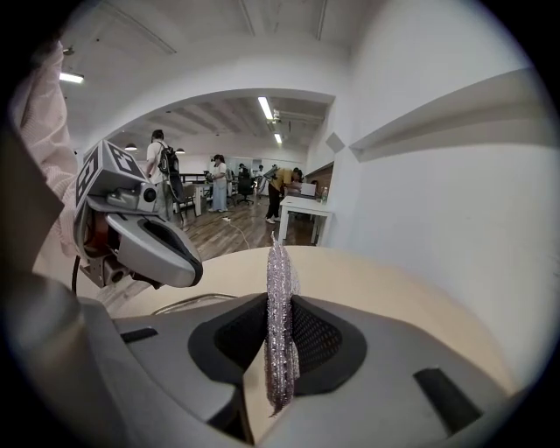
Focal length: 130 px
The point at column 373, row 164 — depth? 1017 mm.
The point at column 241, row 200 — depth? 5084 mm.
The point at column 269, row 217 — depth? 3497 mm.
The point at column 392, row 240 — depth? 717 mm.
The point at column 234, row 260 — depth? 402 mm.
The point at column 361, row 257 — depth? 511 mm.
